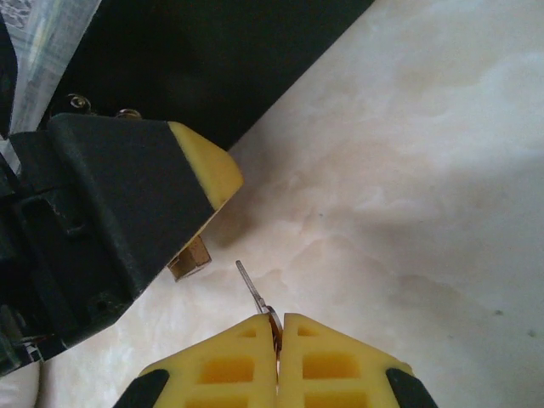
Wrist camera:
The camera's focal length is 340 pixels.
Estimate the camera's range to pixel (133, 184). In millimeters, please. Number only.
103
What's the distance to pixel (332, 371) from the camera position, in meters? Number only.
0.072
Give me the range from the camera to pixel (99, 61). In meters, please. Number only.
0.120
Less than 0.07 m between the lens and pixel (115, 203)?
nope
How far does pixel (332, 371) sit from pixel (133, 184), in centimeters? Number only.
7.7
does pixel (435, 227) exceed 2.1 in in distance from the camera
yep
